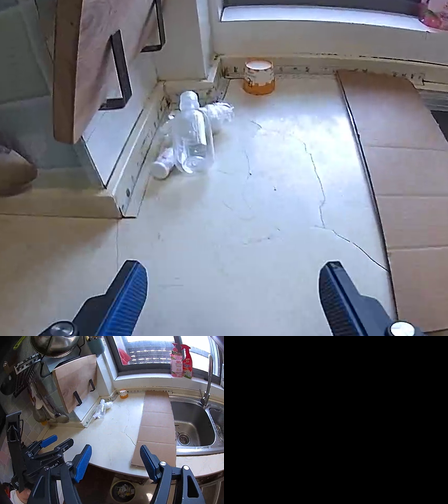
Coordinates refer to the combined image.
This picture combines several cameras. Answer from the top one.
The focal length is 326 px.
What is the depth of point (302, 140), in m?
0.477
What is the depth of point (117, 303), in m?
0.091
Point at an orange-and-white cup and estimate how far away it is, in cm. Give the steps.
Position in the image: (259, 76)
Edges: (243, 77), (275, 77)
Size in the image = 275 - 243 = 32 px
Physical size: about 5.8 cm
Distance from the camera = focal length * physical size / size in the image = 326 * 5.8 / 32 = 59.1 cm
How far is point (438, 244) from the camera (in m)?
0.326
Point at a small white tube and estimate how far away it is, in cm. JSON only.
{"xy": [162, 166], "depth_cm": 42.4}
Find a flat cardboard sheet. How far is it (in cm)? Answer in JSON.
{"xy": [422, 189], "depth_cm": 38.7}
